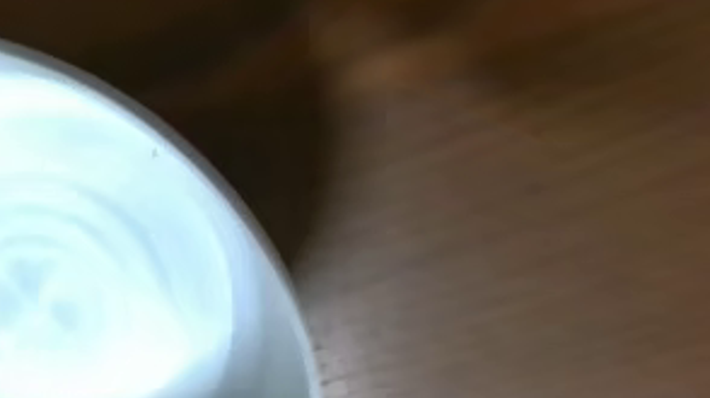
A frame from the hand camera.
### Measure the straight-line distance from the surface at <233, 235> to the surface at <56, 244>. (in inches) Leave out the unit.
1.3

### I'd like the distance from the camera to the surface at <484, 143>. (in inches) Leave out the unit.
5.8

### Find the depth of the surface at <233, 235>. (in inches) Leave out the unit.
5.6

